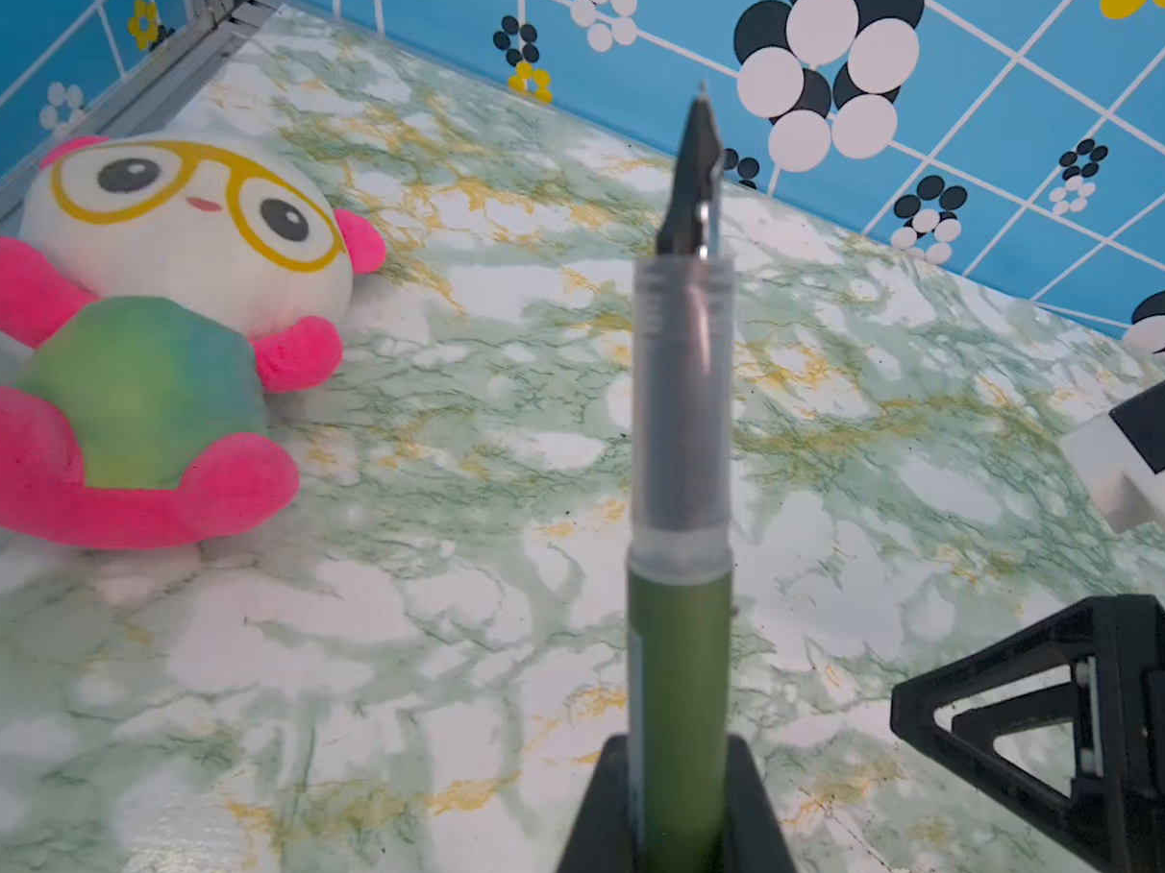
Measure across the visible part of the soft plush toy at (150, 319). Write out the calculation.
Real size ≈ 16.7 cm
Edge pixels: (66, 544), (217, 141)
Apparent size = √((217 - 66)² + (544 - 141)²) = 430 px
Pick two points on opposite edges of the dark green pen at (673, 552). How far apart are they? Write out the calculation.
Real size ≈ 1.0 cm
Edge pixels: (629, 552), (731, 553)
Apparent size = √((731 - 629)² + (553 - 552)²) = 102 px
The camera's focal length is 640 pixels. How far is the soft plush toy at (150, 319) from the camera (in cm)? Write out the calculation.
Distance from the camera = focal length × real size / apparent size = 640 × 16.7 / 430 = 24.9 cm
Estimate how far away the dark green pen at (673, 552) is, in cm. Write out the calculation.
Distance from the camera = focal length × real size / apparent size = 640 × 1.0 / 102 = 6.3 cm
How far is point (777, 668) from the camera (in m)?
0.341
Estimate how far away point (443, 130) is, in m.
0.472
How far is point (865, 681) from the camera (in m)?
0.356
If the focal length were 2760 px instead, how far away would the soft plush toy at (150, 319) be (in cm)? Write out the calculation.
Distance from the camera = focal length × real size / apparent size = 2760 × 16.7 / 430 = 107.2 cm
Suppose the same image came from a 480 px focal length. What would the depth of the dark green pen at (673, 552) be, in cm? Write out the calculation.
Distance from the camera = focal length × real size / apparent size = 480 × 1.0 / 102 = 4.7 cm
